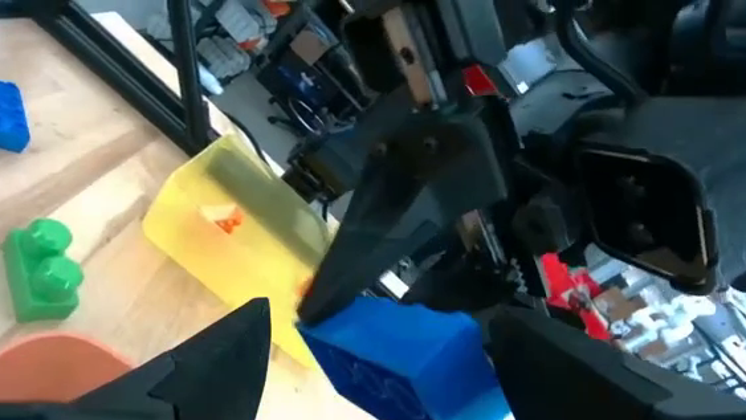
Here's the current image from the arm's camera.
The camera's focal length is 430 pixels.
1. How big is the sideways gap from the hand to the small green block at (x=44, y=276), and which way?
19.6 cm to the left
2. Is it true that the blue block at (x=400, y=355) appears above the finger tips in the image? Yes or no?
No
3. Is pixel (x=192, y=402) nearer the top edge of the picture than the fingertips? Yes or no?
No
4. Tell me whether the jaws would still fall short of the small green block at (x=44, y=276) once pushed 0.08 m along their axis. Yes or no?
Yes
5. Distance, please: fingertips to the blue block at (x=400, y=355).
Around 1.4 cm
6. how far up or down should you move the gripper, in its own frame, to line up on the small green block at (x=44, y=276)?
6.2 cm down
